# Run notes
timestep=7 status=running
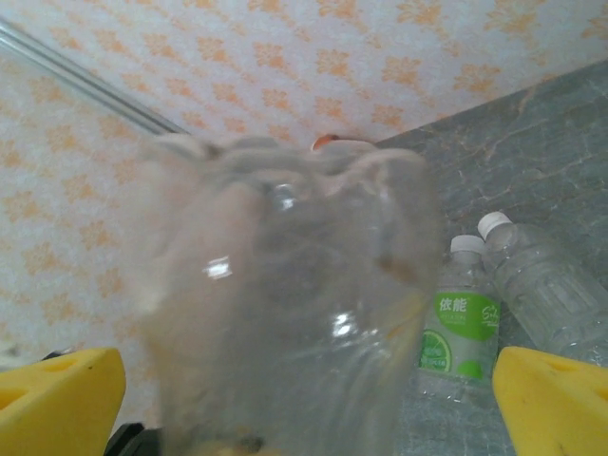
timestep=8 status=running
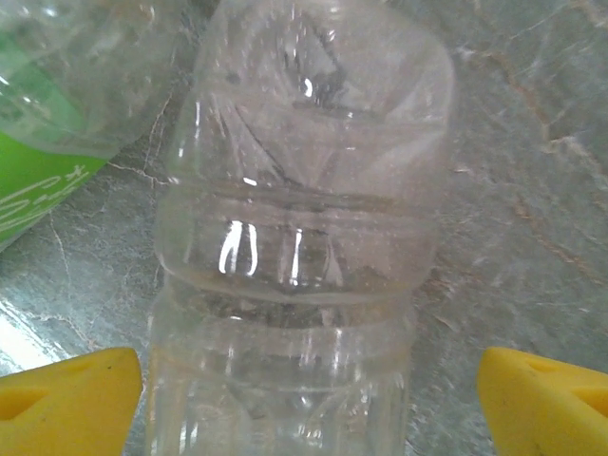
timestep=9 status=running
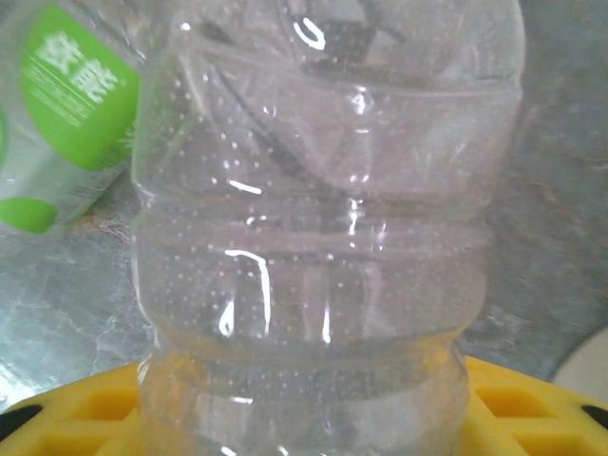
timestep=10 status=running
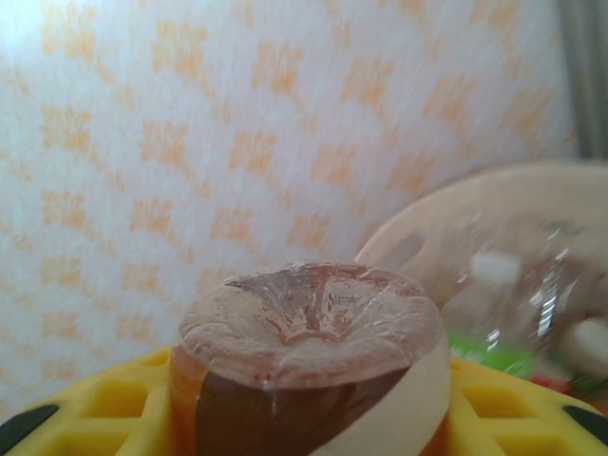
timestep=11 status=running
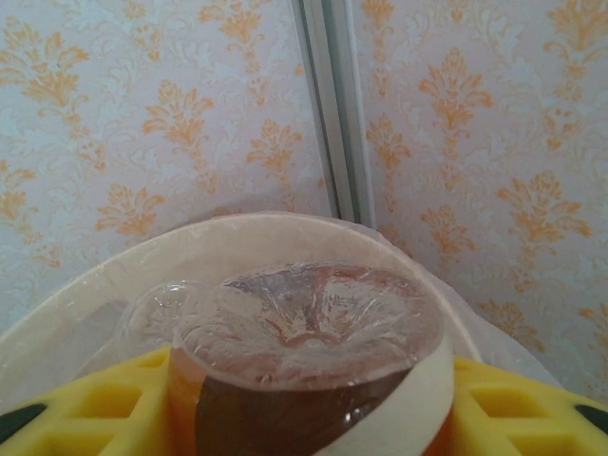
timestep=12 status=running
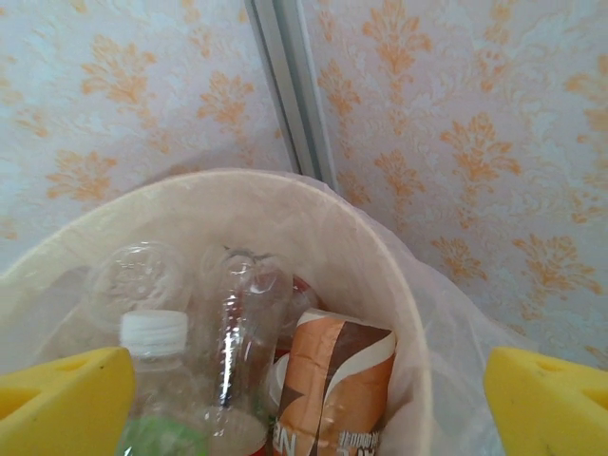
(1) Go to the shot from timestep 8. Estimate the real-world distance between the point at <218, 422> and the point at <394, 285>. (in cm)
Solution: ~7.7 cm.
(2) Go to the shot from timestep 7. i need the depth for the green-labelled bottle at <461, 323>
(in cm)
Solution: ~32.6 cm.
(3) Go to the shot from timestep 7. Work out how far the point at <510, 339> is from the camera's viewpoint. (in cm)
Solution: ~34.3 cm.
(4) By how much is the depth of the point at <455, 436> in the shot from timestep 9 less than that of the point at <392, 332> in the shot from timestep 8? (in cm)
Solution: 6.7 cm.
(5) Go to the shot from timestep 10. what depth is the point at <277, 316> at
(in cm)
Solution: ~7.9 cm.
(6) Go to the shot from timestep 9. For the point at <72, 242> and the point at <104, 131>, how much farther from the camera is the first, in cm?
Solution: ~4.8 cm.
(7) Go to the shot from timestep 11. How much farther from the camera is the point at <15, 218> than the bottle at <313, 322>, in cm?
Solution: ~19.7 cm.
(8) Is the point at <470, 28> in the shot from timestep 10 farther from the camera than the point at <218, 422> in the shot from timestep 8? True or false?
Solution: True.
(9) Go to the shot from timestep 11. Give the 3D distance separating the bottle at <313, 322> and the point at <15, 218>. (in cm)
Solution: ~29.7 cm.
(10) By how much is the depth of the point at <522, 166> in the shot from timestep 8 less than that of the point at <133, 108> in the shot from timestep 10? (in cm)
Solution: 23.6 cm.
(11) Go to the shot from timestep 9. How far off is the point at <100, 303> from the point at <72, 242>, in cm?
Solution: ~3.3 cm.
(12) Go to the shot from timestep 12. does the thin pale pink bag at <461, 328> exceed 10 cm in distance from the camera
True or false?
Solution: True.
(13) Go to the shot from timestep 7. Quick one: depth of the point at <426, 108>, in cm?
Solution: ~53.8 cm.
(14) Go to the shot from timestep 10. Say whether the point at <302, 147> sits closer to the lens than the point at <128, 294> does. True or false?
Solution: True.
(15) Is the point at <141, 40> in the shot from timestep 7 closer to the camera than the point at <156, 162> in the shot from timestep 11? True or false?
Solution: False.
